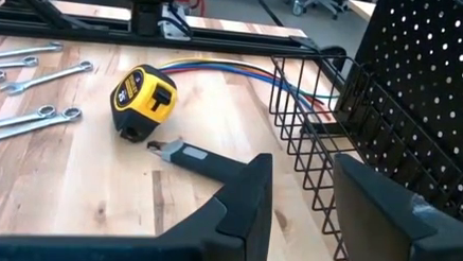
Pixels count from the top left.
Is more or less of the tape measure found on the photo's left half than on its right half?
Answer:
More
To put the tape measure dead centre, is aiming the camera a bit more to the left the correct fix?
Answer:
Yes
